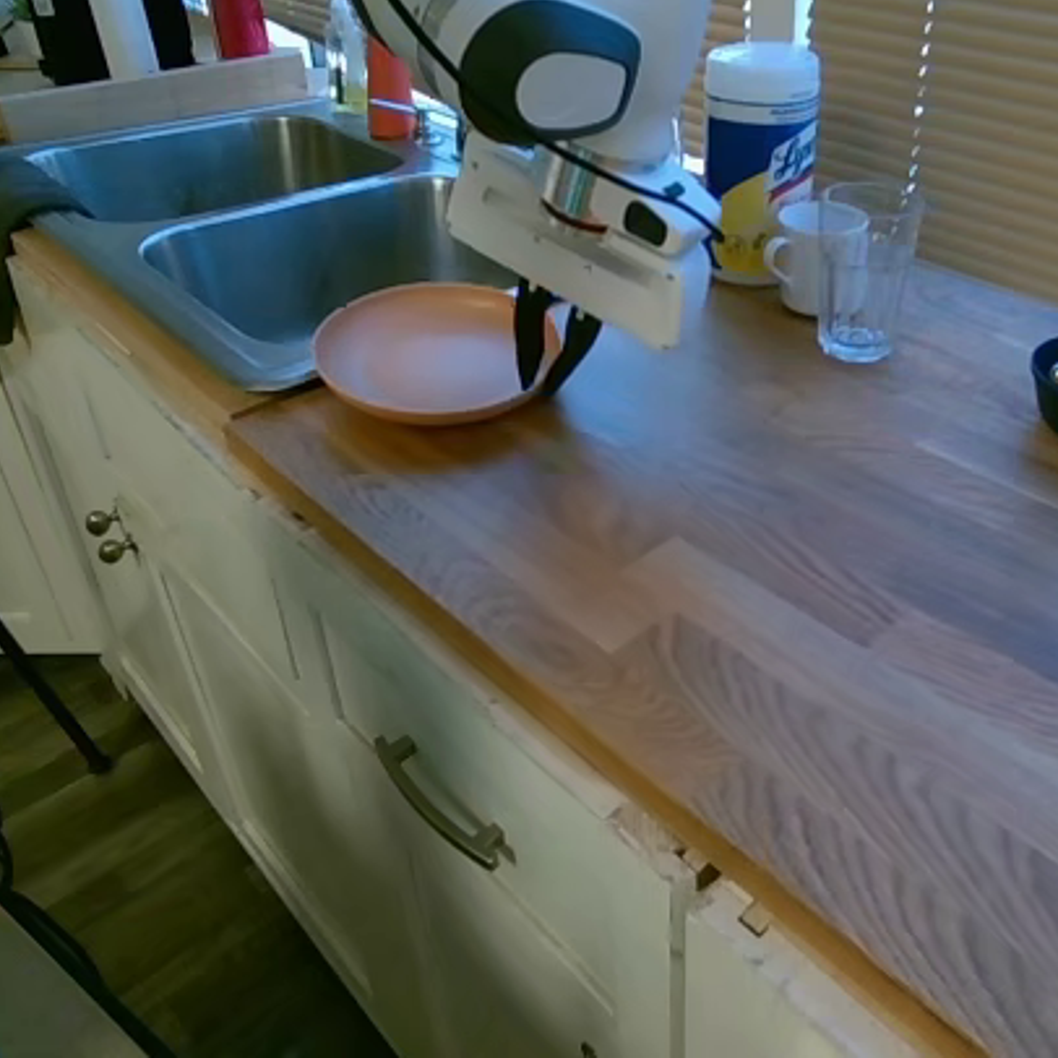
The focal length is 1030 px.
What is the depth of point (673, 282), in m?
0.670
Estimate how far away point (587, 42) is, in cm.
54.8
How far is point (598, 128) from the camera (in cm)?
59.2
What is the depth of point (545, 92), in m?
0.555
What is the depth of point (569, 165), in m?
0.645
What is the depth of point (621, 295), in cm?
70.2
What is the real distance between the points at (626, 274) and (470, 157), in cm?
13.8
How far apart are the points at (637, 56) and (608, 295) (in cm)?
17.7
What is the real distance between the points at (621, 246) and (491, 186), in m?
0.114
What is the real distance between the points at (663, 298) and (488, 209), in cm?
14.5
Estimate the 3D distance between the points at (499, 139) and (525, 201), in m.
0.135
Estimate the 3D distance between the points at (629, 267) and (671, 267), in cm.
4.0
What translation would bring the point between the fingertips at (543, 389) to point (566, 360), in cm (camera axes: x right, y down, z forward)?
2.2, -2.0, -3.8
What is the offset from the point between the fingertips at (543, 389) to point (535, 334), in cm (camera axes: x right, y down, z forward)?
-0.1, -3.9, -3.5
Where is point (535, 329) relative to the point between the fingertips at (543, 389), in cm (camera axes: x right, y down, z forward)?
-0.1, -4.3, -3.7
